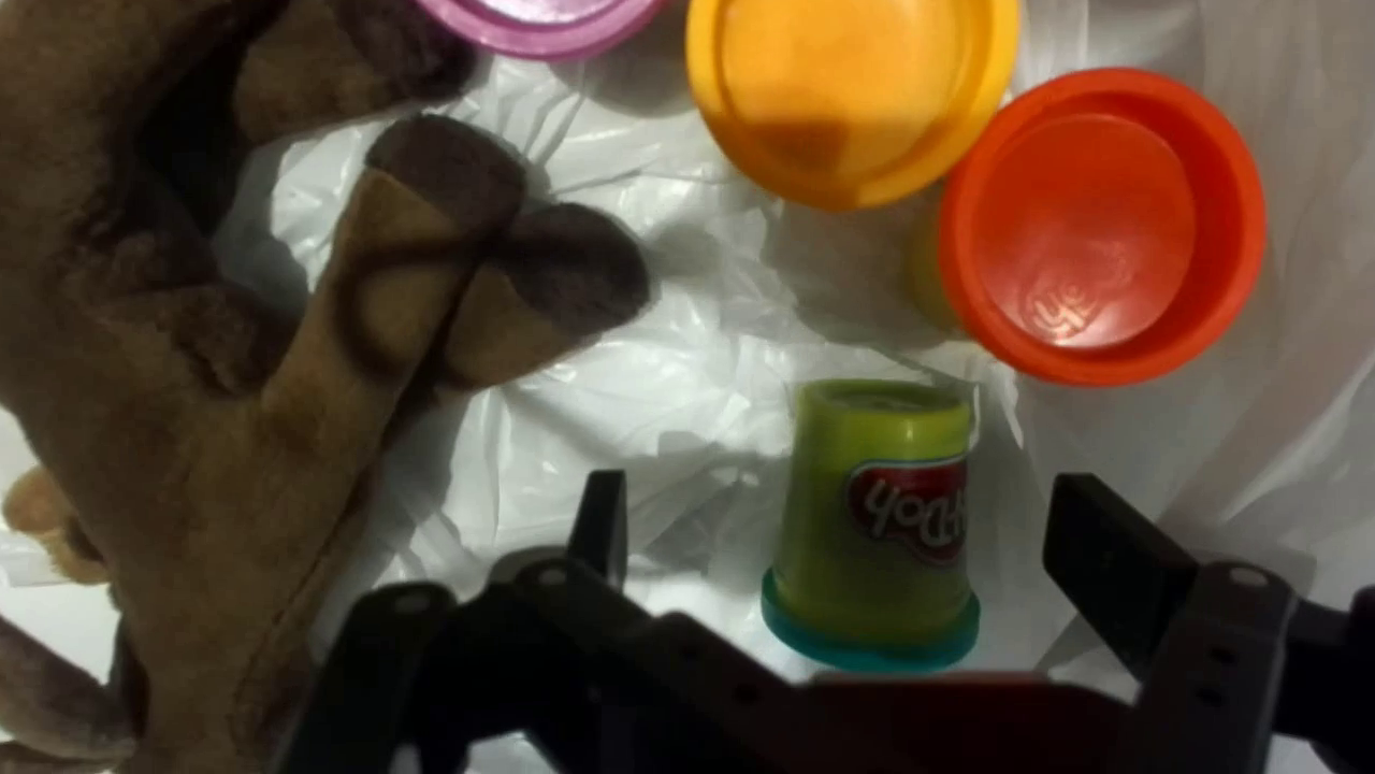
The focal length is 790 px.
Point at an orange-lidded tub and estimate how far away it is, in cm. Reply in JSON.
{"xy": [850, 90], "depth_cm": 12.6}
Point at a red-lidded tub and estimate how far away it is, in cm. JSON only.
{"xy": [1086, 232], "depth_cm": 13.2}
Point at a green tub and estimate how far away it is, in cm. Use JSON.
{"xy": [880, 517], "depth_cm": 16.2}
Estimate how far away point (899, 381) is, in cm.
19.0
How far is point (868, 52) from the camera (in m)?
0.124
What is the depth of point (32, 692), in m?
0.150
